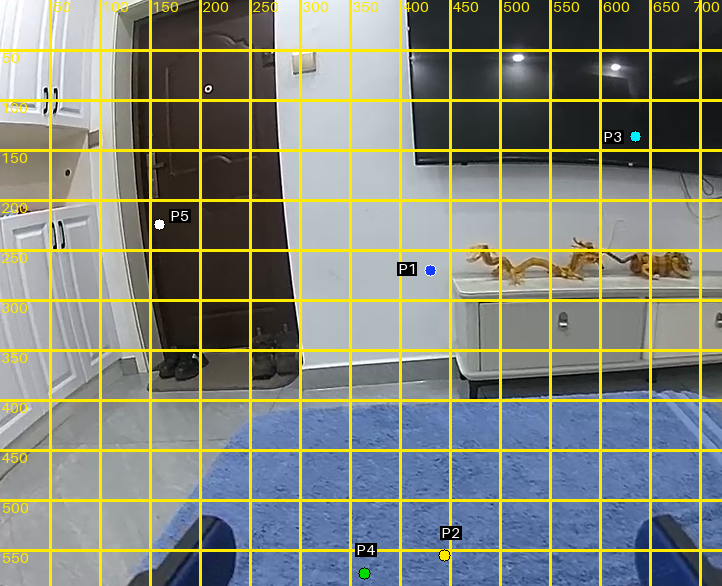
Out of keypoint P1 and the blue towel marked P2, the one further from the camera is keypoint P1.
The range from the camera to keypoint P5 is 2.44 m.
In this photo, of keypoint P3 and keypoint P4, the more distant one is keypoint P3.
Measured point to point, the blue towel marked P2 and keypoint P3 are 1.71 m apart.
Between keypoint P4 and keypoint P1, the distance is 1.49 m.
